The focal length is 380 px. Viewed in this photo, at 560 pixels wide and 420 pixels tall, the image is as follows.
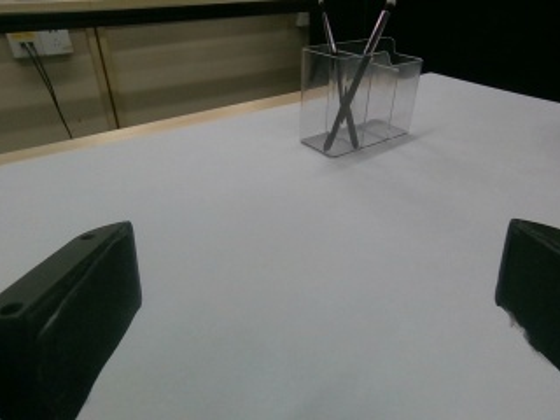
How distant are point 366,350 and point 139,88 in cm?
147.8

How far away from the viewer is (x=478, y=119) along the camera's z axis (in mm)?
493

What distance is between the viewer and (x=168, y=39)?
1.43 m

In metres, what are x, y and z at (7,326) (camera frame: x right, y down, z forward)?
(-0.039, 0.017, 0.054)

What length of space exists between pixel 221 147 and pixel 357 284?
0.24 meters

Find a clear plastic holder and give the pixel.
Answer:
(361, 97)

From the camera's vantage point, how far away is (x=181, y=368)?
7.51 inches

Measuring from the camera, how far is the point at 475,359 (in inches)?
7.70

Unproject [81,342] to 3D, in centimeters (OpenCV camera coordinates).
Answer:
(-3.5, 2.3, 6.6)

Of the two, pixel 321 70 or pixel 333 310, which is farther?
pixel 321 70

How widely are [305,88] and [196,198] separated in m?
0.17

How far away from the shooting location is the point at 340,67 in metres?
0.35

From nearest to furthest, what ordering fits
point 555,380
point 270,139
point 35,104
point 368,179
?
point 555,380 < point 368,179 < point 270,139 < point 35,104

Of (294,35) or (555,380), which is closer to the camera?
(555,380)

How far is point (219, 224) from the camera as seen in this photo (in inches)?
11.68

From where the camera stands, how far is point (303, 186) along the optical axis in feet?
1.14

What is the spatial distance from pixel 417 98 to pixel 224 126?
0.980ft

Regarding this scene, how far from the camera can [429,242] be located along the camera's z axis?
279 millimetres
